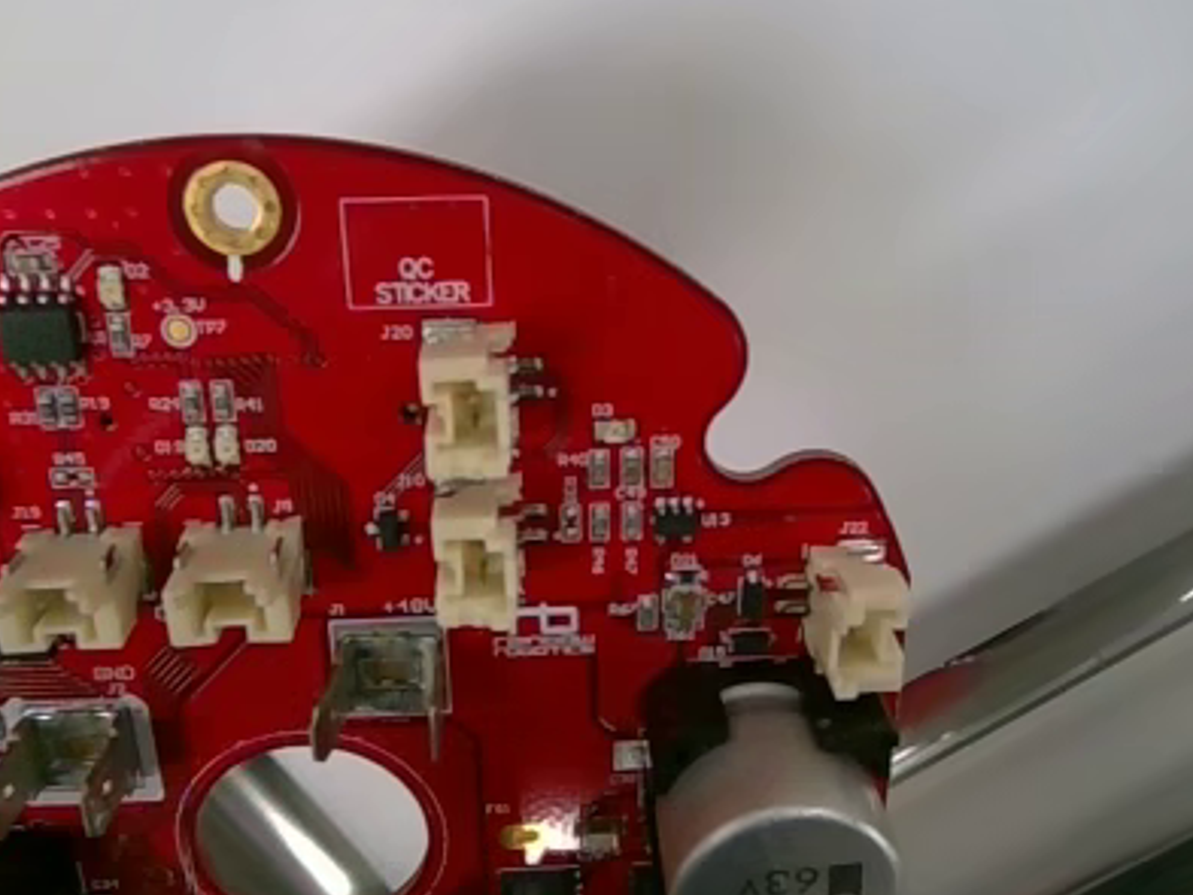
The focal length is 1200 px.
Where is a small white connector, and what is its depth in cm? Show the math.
Pixel: (854, 617)
Edge pixels: (850, 699), (858, 551)
Size in the image = sqrt((858 - 850)^2 + (699 - 551)^2) = 148 px
Physical size ≈ 1.2 cm
Distance = focal length * physical size / size in the image = 1200 * 1.2 / 148 = 9.7 cm
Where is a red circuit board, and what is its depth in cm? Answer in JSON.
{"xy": [620, 383], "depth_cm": 8.9}
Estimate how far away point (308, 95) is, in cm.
12.9
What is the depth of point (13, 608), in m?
0.085
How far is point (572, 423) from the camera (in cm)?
9.0
